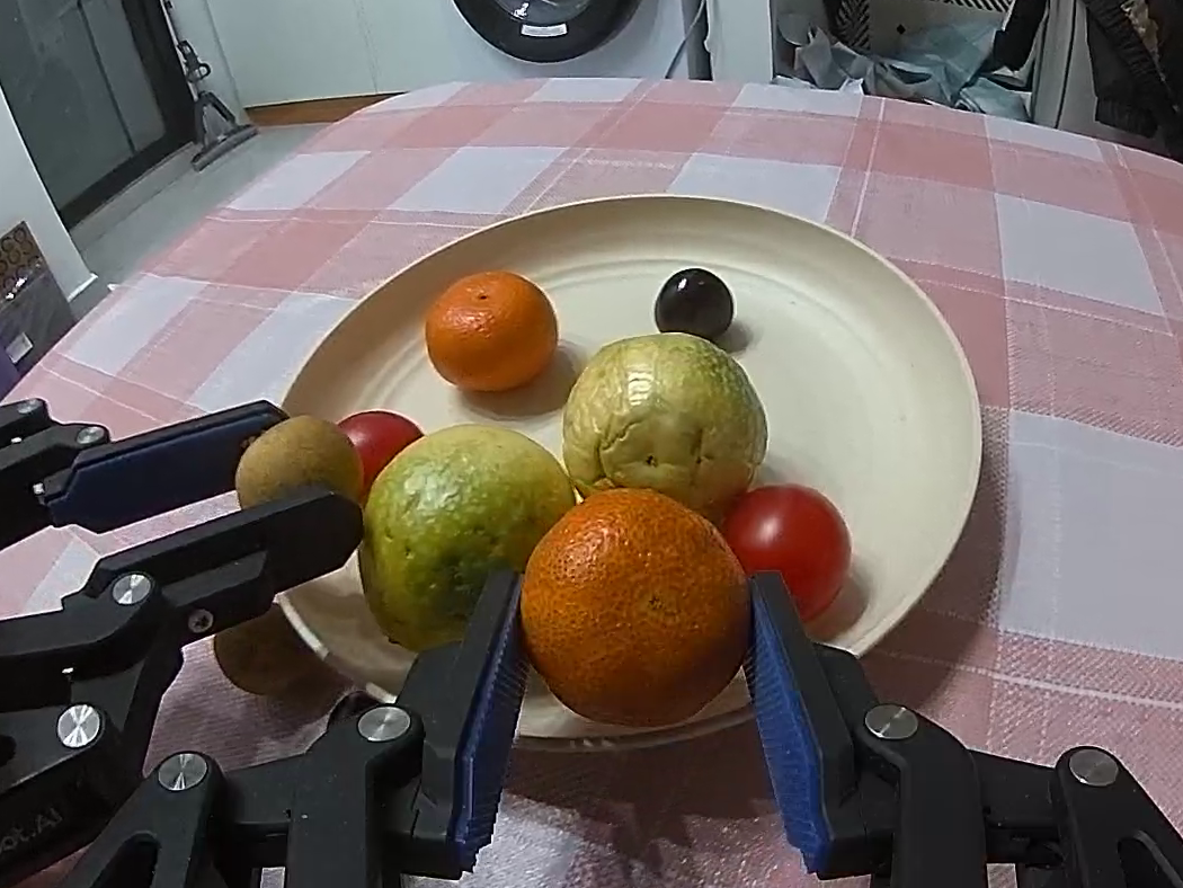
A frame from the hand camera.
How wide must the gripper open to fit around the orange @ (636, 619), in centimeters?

Somewhere near 3.8 cm.

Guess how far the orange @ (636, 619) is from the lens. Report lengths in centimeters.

It's about 10.3 cm away.

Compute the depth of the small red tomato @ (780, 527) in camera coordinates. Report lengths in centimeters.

Estimated at 14.6 cm.

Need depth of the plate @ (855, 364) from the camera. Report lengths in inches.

It's 8.5 in away.

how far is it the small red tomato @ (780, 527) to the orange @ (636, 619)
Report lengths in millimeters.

I get 54 mm.

